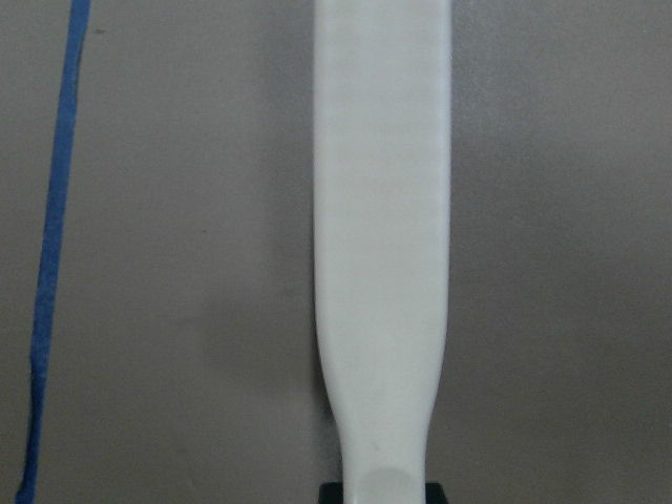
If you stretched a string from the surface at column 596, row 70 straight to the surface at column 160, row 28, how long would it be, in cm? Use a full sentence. distance from the surface at column 596, row 70 to the surface at column 160, row 28 is roughly 20.0 centimetres
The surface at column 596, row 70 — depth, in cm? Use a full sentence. Measured from the camera, the surface at column 596, row 70 is 21.0 centimetres away.
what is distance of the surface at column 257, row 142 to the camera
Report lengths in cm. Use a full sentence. From the lens, the surface at column 257, row 142 is about 22.4 centimetres away.
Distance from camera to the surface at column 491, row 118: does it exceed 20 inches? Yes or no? No
